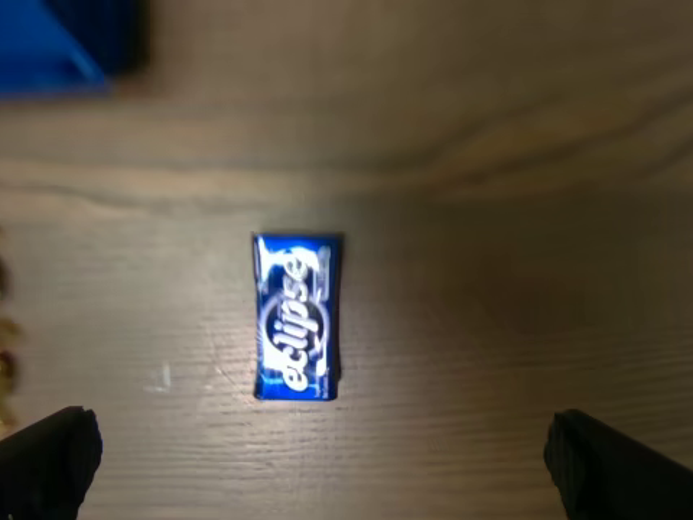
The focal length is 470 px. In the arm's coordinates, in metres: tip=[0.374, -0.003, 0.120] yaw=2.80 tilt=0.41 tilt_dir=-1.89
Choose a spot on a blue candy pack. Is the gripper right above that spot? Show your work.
Blue candy pack: pixel (295, 334)
Spot straight below the gripper: (337, 310)
Gap right in the picture ≈ -0.018 m
Gap up in the picture ≈ -0.012 m
Picture right, in the arm's axes = (cos(yaw), sin(yaw)) = (cos(2.80), sin(2.80)) = (-0.942, 0.335)
Picture up, in the arm's axes = (-sin(yaw), cos(yaw)) = (-0.335, -0.942)
Move = gap right * picture right + gap up * picture up = -0.018 * (-0.942, 0.335) + (-0.012) * (-0.335, -0.942) = (0.021, 0.005) m
New position = tip + move = (0.374, -0.003) + (0.021, 0.005) = (0.395, 0.002) m
Distance to move = sqrt(0.021^2 + 0.005^2) = 0.022 m
Lined up (within 0.02 m)? 0.022 >= 0.02, so no
